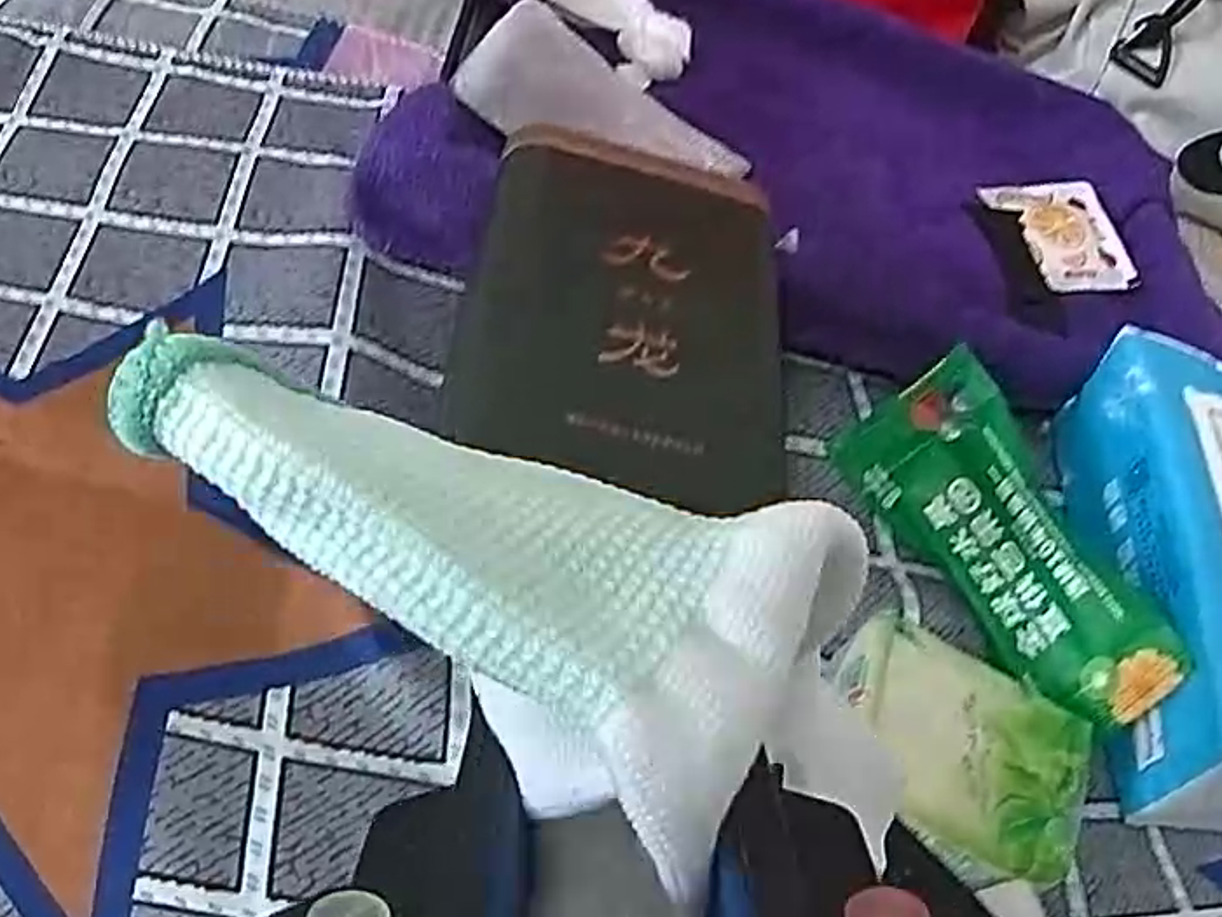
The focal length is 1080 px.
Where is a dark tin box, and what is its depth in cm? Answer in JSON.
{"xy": [627, 320], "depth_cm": 24.9}
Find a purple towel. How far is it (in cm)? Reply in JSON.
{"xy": [889, 137], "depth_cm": 45.6}
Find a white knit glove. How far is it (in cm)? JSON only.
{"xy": [610, 678], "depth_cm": 9.2}
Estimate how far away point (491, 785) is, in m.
0.095
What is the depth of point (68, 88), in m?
0.325
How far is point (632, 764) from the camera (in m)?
0.088
